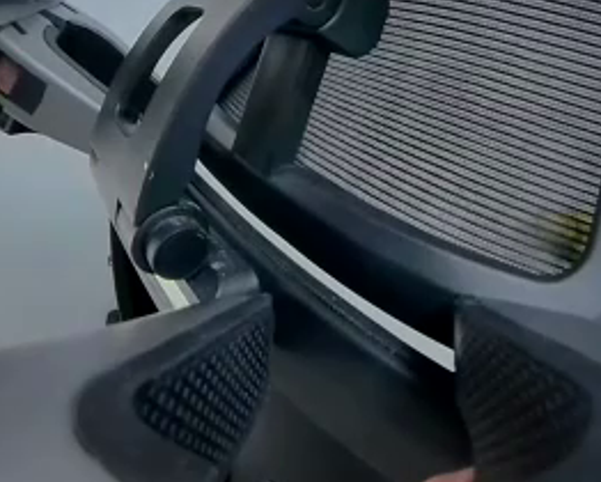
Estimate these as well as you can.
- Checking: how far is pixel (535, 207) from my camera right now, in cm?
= 9.7
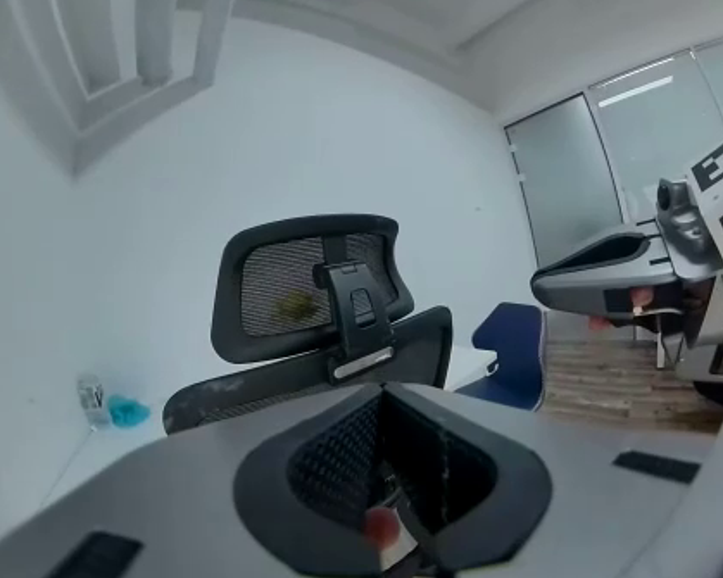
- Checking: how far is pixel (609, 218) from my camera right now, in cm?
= 166.6
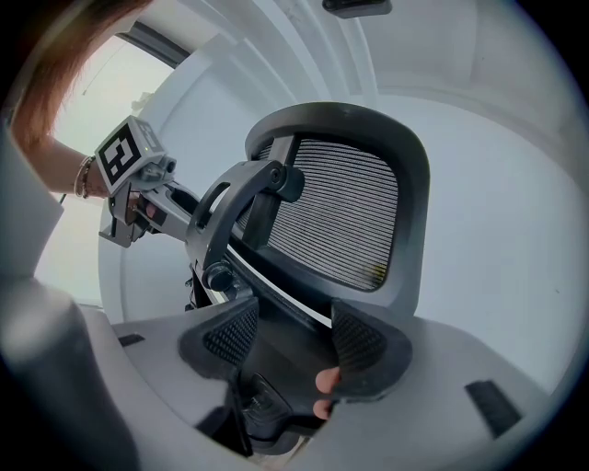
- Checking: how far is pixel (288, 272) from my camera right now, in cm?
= 11.0
